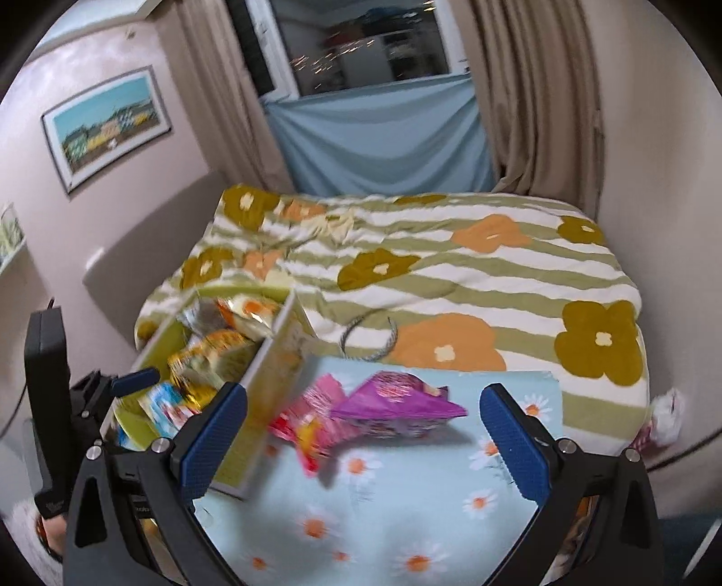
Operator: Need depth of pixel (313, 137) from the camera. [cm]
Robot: 138.8 centimetres
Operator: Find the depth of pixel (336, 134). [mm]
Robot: 1348 millimetres
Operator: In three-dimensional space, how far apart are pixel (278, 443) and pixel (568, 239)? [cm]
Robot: 103.0 centimetres
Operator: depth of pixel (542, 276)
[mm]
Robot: 691 millimetres
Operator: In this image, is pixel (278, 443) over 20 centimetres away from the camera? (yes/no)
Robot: yes
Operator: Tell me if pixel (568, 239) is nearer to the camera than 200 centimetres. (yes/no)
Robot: yes
